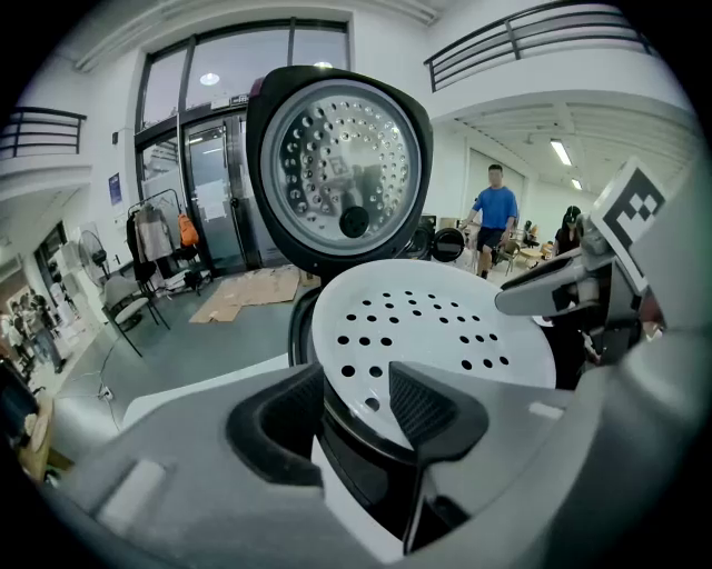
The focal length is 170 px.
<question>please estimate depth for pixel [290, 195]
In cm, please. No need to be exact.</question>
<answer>around 17 cm</answer>
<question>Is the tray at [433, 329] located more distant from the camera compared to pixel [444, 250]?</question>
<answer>no</answer>
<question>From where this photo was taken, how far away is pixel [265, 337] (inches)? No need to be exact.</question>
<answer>around 53 in</answer>
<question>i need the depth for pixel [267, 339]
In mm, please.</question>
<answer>around 1312 mm</answer>
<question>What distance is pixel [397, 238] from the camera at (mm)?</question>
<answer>around 269 mm</answer>
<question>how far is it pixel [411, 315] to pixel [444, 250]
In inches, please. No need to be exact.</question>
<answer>around 88 in</answer>
